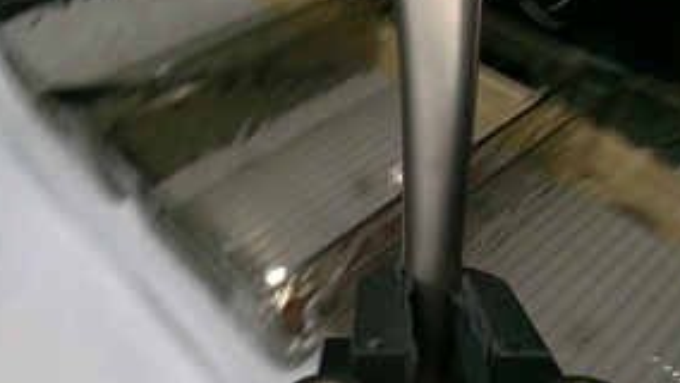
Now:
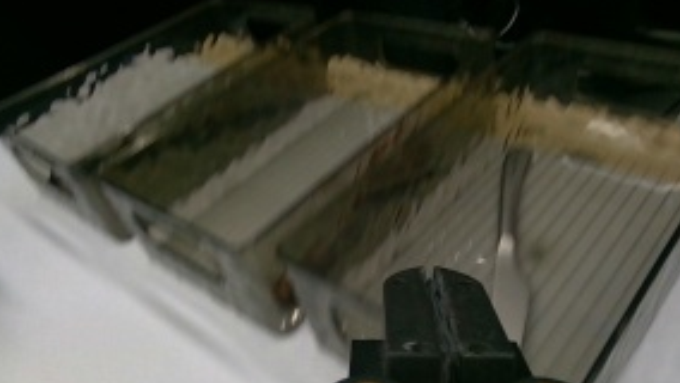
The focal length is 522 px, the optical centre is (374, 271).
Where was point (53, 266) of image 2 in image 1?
[33, 210]
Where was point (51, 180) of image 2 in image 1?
[43, 103]
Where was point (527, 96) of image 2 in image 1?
[605, 137]
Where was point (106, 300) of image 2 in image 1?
[89, 269]
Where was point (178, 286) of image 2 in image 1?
[174, 272]
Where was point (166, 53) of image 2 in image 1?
out of view
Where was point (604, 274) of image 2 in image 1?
[653, 374]
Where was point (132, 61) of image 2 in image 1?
out of view
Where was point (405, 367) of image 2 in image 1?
on the gripper
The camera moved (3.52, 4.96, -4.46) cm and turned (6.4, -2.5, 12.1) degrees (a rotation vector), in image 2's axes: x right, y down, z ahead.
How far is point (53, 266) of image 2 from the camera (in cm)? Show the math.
Same point in image 1: (33, 210)
Lens distortion: small
With the camera's turn undone = (33, 210) rotated by (-6.4, 2.5, -12.1) degrees = (65, 337)
Shift in y = 337 - 266 = 71 px
Pixels from centre = 337 - 271 = 66 px
Depth = (focal length * move down - pixels from centre * move ahead) / shift = (522 * 4.96 - 66 * (-4.46)) / 71 = (2589.12 - (-294.36)) / 71 = 2883.48 / 71 = 40.6 cm
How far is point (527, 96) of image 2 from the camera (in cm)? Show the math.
Same point in image 1: (605, 137)
Lens distortion: small
With the camera's turn undone = (605, 137) rotated by (-6.4, 2.5, -12.1) degrees = (599, 148)
Shift in x = 599 - 527 = 72 px
Pixels from centre = 599 - 374 = 225 px
Depth = (focal length * move right - pixels from centre * move ahead) / shift = (522 * 3.52 - 225 * (-4.46)) / 72 = (1837.44 - (-1003.5)) / 72 = 2840.94 / 72 = 39.5 cm
